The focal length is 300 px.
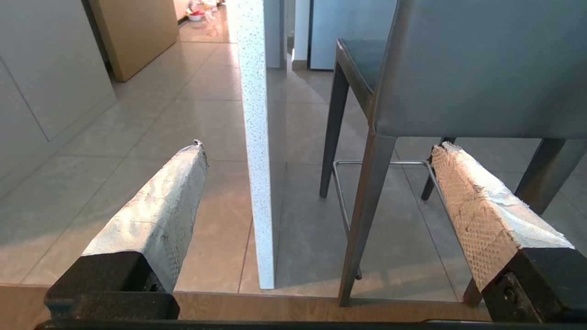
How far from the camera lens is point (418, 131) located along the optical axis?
0.460 metres

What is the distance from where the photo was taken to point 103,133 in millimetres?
1414

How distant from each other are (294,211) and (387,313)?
0.435m

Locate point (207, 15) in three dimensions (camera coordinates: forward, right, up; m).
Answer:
(3.409, -1.013, 1.789)

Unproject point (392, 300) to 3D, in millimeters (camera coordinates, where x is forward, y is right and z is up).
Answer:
(800, 264, -355)

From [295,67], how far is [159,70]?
3.192 feet

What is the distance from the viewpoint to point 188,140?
1.388 meters

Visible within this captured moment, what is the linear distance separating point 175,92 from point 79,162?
745mm

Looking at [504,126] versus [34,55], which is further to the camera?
[34,55]

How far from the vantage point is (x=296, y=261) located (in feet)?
2.925

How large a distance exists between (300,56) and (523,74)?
191.9 centimetres

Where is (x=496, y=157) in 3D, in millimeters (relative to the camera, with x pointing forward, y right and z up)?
(1353, 928, 56)

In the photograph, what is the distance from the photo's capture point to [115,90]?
180.0 cm

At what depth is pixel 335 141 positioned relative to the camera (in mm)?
936

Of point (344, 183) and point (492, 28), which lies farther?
point (344, 183)

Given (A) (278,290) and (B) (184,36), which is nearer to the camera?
(A) (278,290)

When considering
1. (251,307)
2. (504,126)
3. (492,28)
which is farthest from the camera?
(251,307)

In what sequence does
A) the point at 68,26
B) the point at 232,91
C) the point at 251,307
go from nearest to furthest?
1. the point at 251,307
2. the point at 68,26
3. the point at 232,91

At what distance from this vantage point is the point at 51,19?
122.4 centimetres

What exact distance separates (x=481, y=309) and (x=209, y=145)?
1.172 metres

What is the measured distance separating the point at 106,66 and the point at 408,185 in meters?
1.964

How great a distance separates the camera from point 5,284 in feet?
2.630

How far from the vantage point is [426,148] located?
1401 mm
